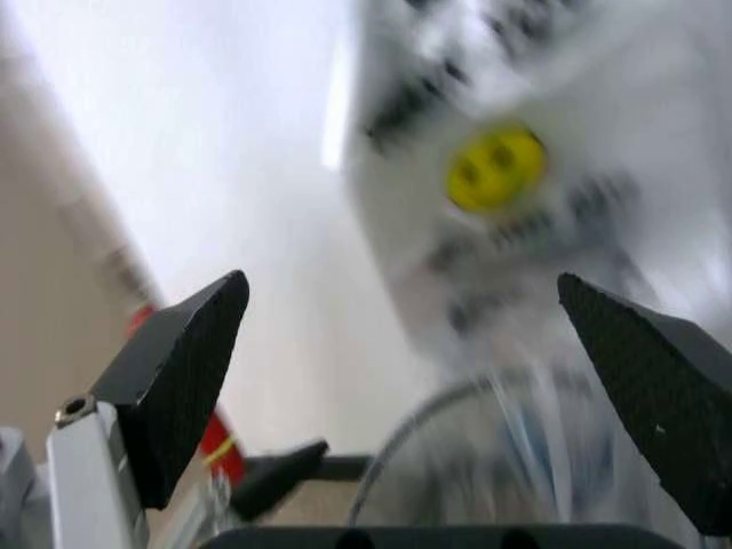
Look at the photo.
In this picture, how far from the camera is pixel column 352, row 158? It's roughly 37.4cm from the lens.
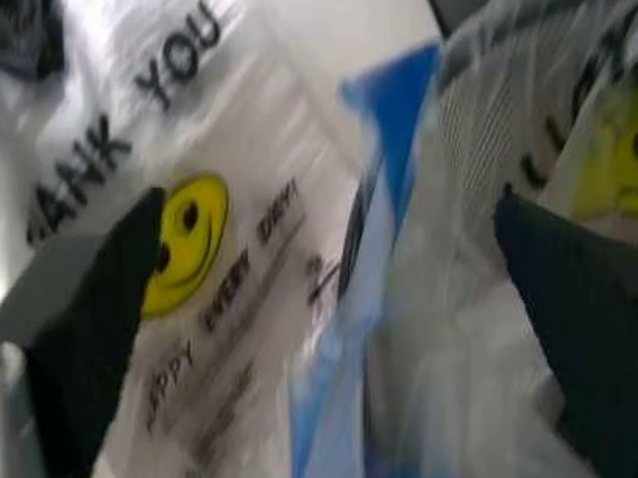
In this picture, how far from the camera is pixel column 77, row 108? It's roughly 36.4cm from the lens.
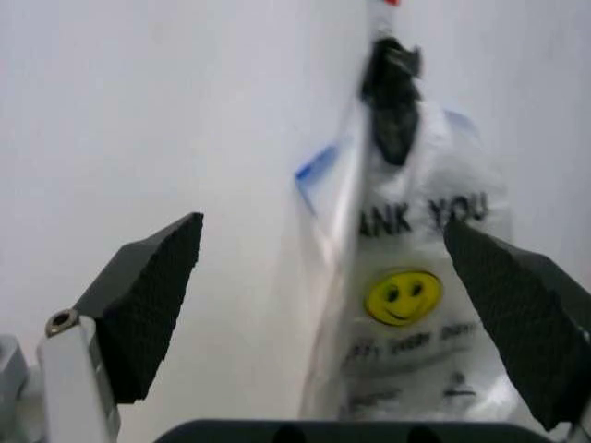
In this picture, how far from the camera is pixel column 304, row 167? It's roughly 39.1cm from the lens.
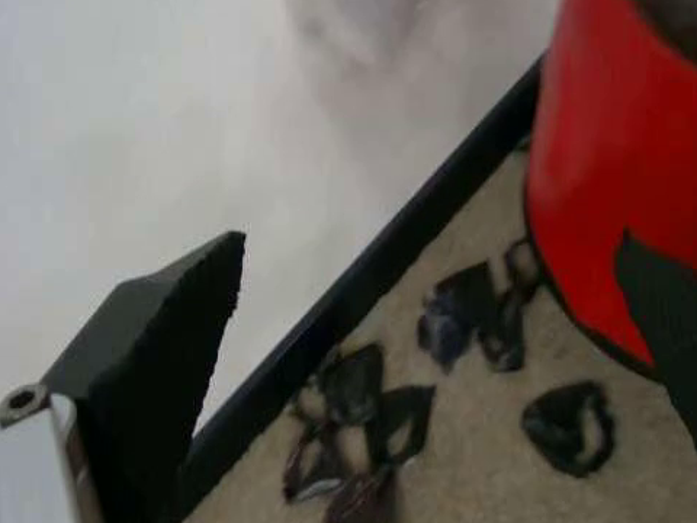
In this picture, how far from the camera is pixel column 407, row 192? It's roughly 46.8cm from the lens.
